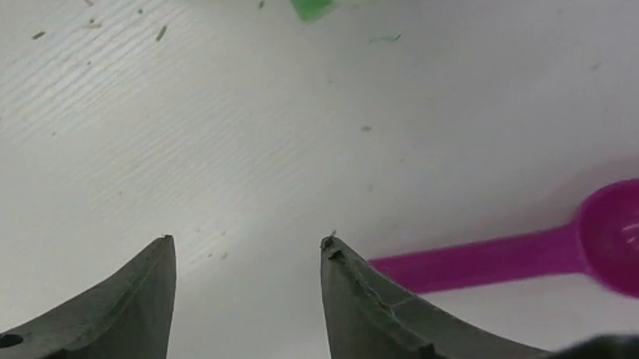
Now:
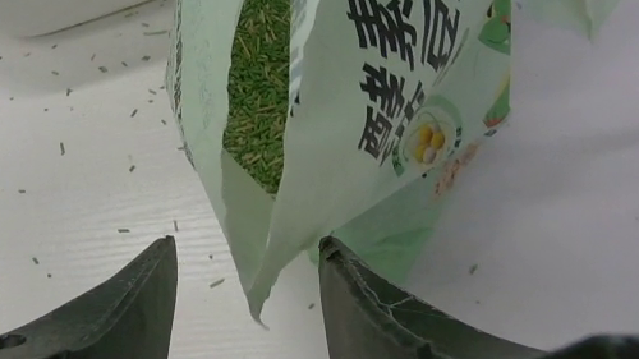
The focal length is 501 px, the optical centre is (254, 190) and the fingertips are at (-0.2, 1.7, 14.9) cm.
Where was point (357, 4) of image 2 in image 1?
out of view
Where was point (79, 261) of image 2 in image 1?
[17, 89]
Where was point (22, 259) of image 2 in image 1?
out of view
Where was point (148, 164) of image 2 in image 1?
out of view
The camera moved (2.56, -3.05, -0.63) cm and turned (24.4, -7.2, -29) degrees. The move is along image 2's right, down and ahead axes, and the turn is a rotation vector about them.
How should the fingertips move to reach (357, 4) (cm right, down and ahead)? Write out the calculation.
Same point in image 1: out of view, so can't triangulate
Depth ≈ 13.2 cm
Right of the camera = (x − centre x) × depth / focal length = (357 − 254) × 13.2 / 501 = 2.7 cm
Down from the camera = (y − centre y) × depth / focal length = (4 − 190) × 13.2 / 501 = -4.9 cm
From the fingertips = (right, down, depth) − fingertips = (2.7, -4.9, 13.2) − (-0.2, 1.7, 14.9) = (2.9, -6.6, -1.7) cm
Between the fingers? no
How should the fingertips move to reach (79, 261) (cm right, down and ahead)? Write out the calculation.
Same point in image 1: (17, 89)
Lens distortion: small
With the camera's turn undone = (17, 89) rotated by (-24.4, 7.2, 29) degrees = (116, 216)
Parallax in y = 216 − 261 = -45 px
Pixels from centre = 216 − 190 = 26 px
Depth = (focal length × move down − pixels from centre × move ahead) / parallax = (501 × (-3.05) − 26 × (-0.63)) / (-45) = (-1528.05 − (-16.38)) / (-45) = -1511.67 / (-45) = 33.6 cm
Right of the camera = (x − centre x) × depth / focal length = (79 − 254) × 33.6 / 501 = -11.7 cm
Down from the camera = (y − centre y) × depth / focal length = (261 − 190) × 33.6 / 501 = 4.8 cm
From the fingertips = (right, down, depth) − fingertips = (-11.7, 4.8, 33.6) − (-0.2, 1.7, 14.9) = (-11.5, 3.1, 18.7) cm
Between the fingers? no
